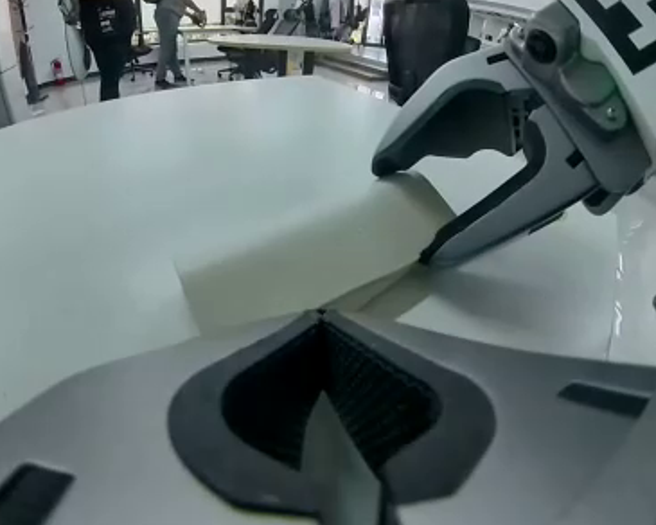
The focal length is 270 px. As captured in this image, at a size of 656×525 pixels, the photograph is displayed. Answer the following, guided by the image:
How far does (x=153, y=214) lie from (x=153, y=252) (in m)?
0.038

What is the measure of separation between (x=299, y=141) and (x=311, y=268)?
19.1 centimetres

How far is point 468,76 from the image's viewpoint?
12.6 cm

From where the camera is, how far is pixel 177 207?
0.181 m

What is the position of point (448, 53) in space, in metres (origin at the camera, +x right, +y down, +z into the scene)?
(0.331, -0.524, 0.535)

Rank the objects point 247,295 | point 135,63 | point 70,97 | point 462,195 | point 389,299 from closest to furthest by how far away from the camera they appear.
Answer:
point 247,295 < point 389,299 < point 462,195 < point 70,97 < point 135,63

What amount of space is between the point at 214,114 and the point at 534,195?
1.165ft

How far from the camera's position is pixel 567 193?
0.101 meters

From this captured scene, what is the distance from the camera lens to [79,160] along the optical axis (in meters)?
0.199

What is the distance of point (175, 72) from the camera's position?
259.8 cm

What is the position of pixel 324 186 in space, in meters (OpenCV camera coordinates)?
(-0.003, -0.063, 0.219)

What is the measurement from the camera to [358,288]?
0.143 m

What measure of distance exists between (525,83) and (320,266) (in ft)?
0.490

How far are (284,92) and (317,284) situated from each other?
1.303ft

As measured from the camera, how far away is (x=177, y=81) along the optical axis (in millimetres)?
2700

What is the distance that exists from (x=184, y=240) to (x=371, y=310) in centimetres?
12.1

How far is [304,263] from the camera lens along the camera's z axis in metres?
0.140

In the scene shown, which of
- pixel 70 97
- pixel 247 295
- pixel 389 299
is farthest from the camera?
pixel 70 97

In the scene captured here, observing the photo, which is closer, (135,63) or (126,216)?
(126,216)

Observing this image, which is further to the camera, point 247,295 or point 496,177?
point 496,177

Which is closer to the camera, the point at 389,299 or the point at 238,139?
the point at 389,299

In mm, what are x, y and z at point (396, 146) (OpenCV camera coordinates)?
(45, -72, 160)

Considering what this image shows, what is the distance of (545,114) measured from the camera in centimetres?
10.2
